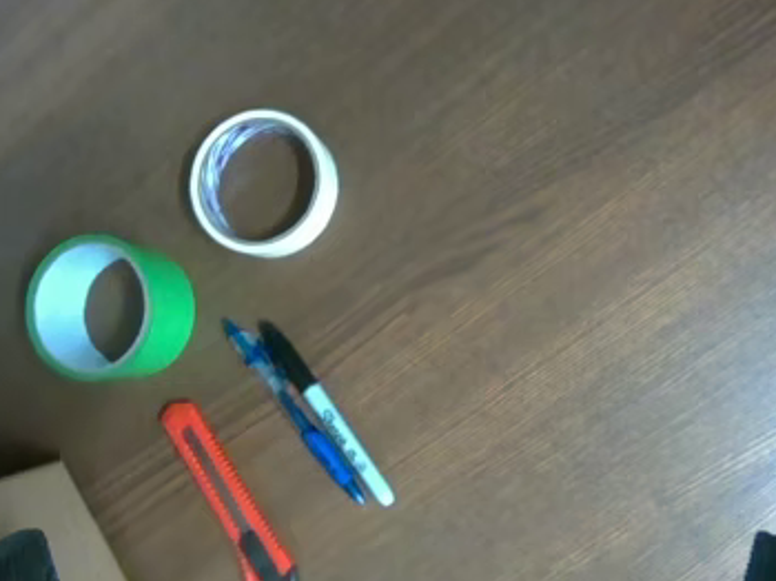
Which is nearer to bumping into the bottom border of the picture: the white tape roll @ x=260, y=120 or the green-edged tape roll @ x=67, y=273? the green-edged tape roll
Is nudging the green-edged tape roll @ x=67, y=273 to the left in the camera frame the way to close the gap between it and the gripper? no
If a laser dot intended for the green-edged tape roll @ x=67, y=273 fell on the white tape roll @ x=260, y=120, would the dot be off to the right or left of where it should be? right
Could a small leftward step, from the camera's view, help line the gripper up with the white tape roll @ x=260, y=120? yes
